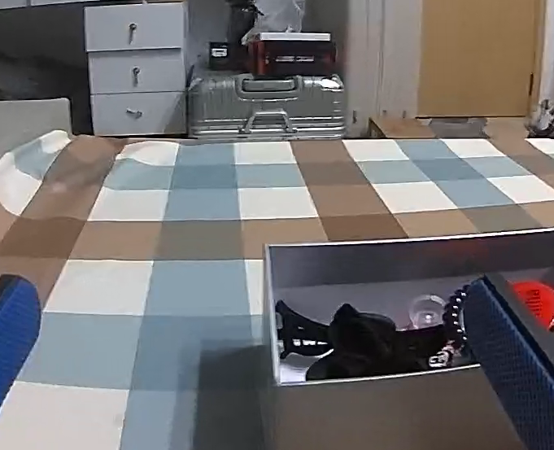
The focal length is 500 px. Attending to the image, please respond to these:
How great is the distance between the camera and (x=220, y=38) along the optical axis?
6.379ft

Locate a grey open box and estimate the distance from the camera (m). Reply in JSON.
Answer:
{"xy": [381, 430], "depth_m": 0.174}

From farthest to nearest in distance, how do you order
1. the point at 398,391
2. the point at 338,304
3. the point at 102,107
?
the point at 102,107 > the point at 338,304 > the point at 398,391

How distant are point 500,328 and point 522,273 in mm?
196

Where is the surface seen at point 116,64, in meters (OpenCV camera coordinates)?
(-0.546, -0.534, 1.576)

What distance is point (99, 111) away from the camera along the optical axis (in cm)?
165.3

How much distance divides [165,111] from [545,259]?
61.90 inches

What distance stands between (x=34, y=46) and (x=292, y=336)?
2.08 metres

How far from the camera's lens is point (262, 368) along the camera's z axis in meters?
0.26

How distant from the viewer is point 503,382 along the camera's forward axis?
90 mm

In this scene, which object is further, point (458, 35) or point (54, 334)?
point (458, 35)

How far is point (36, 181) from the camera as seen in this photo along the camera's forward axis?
17.23 inches

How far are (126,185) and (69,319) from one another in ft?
0.67

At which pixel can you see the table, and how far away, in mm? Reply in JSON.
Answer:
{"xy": [169, 235], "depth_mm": 382}

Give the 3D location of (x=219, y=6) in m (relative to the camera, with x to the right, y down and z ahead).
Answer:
(-0.231, -0.875, 1.879)

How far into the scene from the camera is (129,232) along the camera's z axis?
38.3 cm

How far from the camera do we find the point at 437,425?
0.18 metres

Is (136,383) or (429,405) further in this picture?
(136,383)

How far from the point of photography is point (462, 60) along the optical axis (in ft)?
7.24
